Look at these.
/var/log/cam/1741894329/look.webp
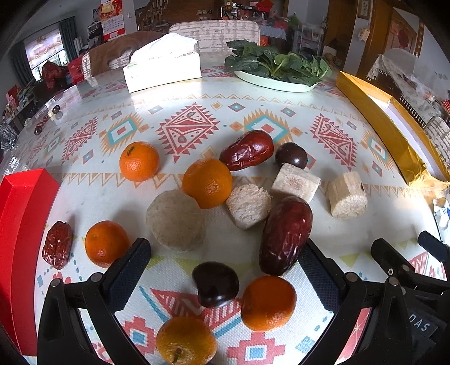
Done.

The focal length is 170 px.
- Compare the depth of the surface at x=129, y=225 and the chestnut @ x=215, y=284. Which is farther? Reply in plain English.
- the surface at x=129, y=225
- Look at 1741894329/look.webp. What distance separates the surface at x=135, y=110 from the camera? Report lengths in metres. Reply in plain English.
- Depth: 0.217 m.
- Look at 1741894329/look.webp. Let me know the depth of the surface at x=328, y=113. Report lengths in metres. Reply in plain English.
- I'd say 0.218 m.
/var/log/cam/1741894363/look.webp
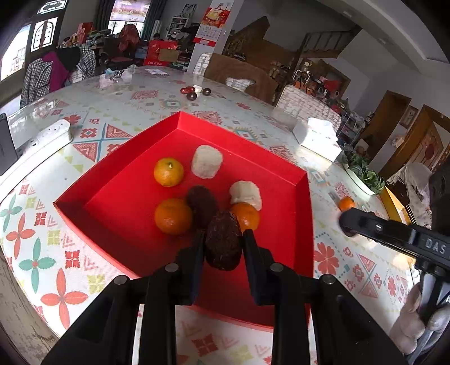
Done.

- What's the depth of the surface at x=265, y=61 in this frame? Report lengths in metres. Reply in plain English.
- About 2.982 m.
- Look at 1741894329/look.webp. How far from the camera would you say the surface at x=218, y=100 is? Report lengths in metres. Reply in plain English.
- 0.223 m, roughly.
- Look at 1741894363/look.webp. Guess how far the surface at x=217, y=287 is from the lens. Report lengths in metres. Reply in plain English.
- I'd estimate 0.133 m.
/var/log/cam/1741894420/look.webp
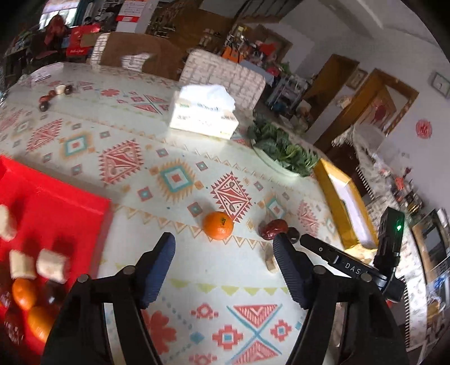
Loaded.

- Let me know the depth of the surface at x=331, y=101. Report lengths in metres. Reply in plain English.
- 2.444 m from the camera.
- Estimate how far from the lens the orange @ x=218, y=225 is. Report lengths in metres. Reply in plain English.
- Looks like 0.200 m.
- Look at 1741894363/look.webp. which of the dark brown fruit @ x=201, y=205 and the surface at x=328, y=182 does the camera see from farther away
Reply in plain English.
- It would be the surface at x=328, y=182.
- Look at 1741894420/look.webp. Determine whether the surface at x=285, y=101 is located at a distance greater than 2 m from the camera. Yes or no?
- yes
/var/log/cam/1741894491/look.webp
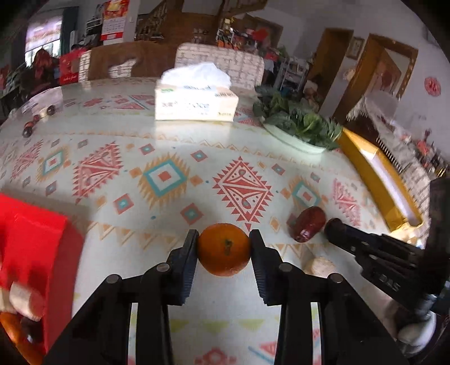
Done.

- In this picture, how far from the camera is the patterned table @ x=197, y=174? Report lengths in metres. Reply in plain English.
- 0.201 m or so.
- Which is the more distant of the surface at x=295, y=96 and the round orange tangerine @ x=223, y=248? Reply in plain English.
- It would be the surface at x=295, y=96.
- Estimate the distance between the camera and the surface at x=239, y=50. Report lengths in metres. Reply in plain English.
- Estimated at 2.042 m.
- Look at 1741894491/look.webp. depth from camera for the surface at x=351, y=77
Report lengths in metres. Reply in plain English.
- 1.674 m, roughly.
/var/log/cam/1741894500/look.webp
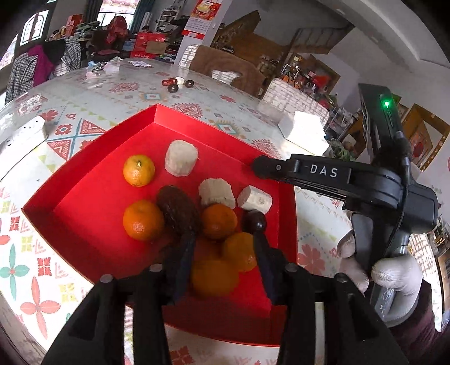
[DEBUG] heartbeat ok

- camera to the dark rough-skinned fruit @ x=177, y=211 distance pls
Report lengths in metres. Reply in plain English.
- 0.137 m.
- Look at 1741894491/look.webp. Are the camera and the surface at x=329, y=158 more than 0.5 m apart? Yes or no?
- no
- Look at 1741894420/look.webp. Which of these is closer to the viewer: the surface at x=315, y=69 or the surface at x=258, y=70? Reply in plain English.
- The surface at x=258, y=70 is closer to the camera.
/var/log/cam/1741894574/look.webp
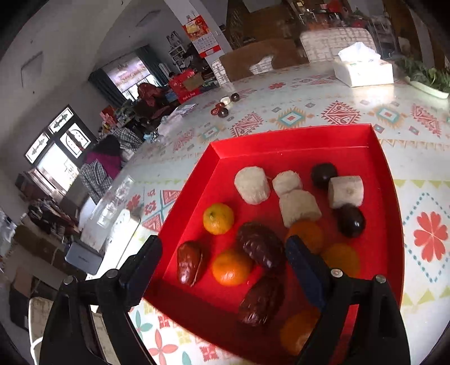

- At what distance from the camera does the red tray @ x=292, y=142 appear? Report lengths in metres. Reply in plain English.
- Its depth is about 0.207 m.
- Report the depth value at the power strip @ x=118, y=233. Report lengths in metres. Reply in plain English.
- Maybe 0.254 m.
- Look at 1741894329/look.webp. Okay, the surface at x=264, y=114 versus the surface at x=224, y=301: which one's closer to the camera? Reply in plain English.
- Pretty sure it's the surface at x=224, y=301.
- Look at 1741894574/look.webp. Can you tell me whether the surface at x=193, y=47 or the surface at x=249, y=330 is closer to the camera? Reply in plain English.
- The surface at x=249, y=330 is closer to the camera.
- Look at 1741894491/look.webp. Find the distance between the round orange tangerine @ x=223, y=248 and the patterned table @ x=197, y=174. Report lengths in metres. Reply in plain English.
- approx 0.120 m
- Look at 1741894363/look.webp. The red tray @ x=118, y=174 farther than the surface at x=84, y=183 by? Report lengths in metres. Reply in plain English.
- Just about 0.052 m.
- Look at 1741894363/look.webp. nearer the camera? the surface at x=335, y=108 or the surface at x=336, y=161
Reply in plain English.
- The surface at x=336, y=161.
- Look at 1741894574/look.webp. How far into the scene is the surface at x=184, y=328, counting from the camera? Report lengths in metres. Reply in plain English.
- It's about 0.101 m away.
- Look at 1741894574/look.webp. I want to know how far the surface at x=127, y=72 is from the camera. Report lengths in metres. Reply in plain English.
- The camera is 4.299 m from the surface at x=127, y=72.
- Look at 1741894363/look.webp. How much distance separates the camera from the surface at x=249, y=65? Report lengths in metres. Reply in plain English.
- Depth: 0.760 m.
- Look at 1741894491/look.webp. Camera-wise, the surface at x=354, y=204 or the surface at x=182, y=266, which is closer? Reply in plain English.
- The surface at x=182, y=266, by the look of it.
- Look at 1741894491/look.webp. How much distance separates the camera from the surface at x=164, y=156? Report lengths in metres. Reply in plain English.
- 0.209 m or so.
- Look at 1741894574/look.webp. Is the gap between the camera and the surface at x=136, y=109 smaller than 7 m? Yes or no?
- yes
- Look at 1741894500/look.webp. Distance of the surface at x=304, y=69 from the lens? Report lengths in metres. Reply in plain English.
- 2.394 m, roughly.
